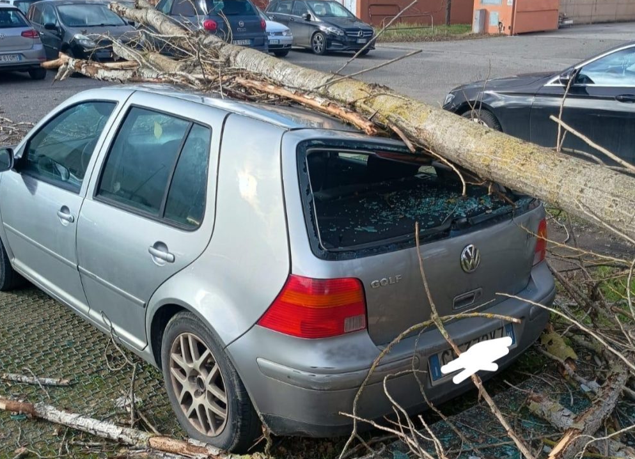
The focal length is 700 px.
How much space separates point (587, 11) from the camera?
32.8 m

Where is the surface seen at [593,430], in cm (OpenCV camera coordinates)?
(121, 88, 305)

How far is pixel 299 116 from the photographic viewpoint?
3450mm

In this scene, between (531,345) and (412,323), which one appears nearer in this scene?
(412,323)

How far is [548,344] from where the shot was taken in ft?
12.8

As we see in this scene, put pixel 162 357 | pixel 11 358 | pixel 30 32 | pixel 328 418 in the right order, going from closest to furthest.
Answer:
pixel 328 418 < pixel 162 357 < pixel 11 358 < pixel 30 32

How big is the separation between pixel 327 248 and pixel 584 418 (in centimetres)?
138

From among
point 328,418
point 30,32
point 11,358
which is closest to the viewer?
point 328,418

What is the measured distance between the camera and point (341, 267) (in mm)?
2776

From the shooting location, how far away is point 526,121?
8.15 metres

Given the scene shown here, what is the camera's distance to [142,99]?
3.74 m

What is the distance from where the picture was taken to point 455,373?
3.09 meters

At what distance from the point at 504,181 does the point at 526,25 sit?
26861 mm

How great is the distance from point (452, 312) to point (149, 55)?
3.92 meters

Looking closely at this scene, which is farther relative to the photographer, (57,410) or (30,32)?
(30,32)

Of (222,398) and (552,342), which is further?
(552,342)

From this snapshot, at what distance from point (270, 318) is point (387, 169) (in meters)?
1.12

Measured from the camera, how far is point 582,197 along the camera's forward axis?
301 cm

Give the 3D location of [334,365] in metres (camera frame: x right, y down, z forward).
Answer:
(0.07, 0.54, 2.76)

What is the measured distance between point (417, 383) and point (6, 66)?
1465 cm

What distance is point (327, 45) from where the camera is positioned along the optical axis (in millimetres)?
20599

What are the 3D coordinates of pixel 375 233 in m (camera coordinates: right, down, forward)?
(0.25, 0.02, 2.97)

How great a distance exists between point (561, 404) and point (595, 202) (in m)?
1.15
